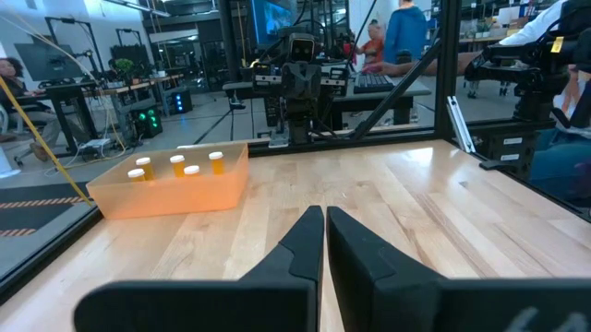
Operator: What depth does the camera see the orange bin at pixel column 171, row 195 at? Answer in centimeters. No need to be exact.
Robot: 49
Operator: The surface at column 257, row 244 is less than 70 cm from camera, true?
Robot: Yep
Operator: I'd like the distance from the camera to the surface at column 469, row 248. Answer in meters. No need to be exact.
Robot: 0.36
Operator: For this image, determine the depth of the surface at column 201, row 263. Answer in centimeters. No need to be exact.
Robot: 38
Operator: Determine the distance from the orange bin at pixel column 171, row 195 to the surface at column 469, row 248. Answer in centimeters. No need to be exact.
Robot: 44
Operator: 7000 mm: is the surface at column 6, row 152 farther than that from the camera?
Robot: Nope
